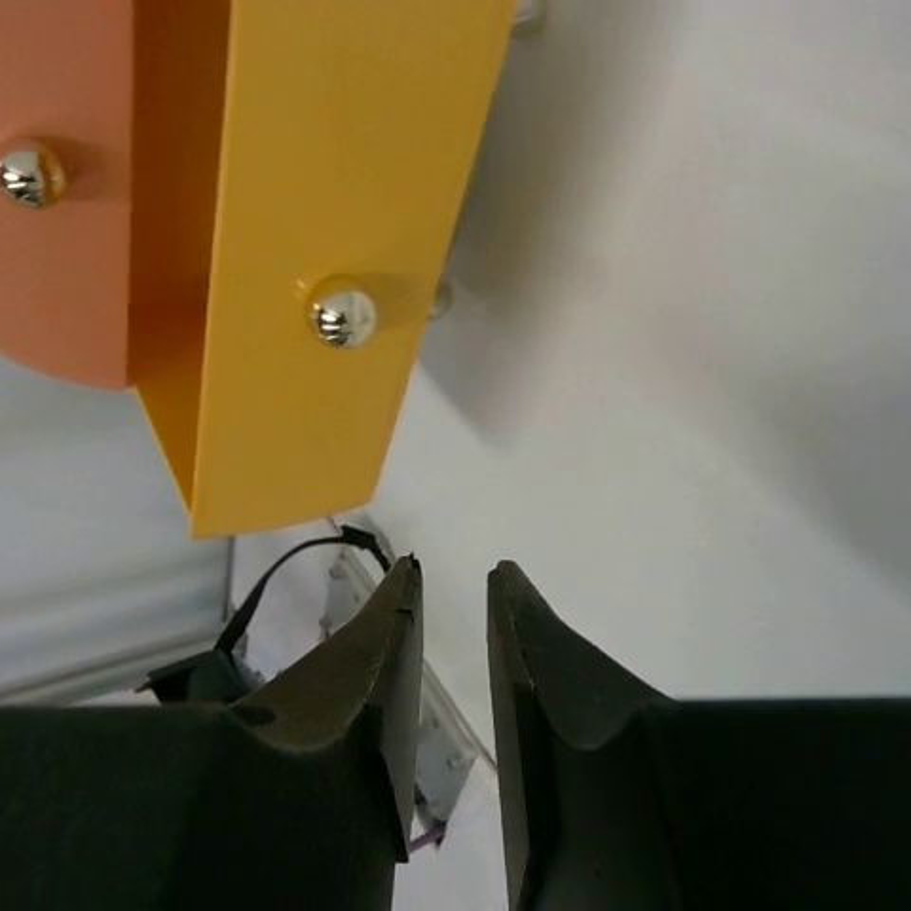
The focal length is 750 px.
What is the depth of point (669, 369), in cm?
30.5
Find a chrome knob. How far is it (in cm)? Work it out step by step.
Location: (31, 179)
Edge pixels: (29, 139), (29, 205)
Apparent span = 205 - 139 = 66 px
True span ~ 2.1 cm
Depth = focal length * true span / apparent span = 750 * 2.1 / 66 = 23.9 cm
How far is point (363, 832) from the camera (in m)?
0.06
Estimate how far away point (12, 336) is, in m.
0.30
